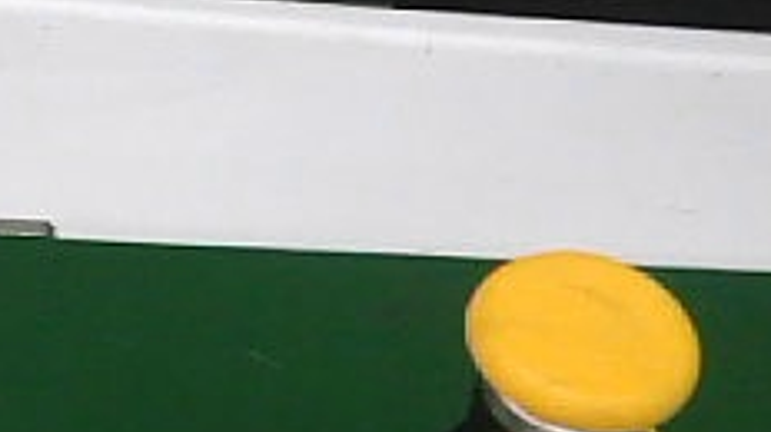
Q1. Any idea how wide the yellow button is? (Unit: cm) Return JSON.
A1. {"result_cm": 3.8}

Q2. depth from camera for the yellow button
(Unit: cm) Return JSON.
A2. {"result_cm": 26.9}

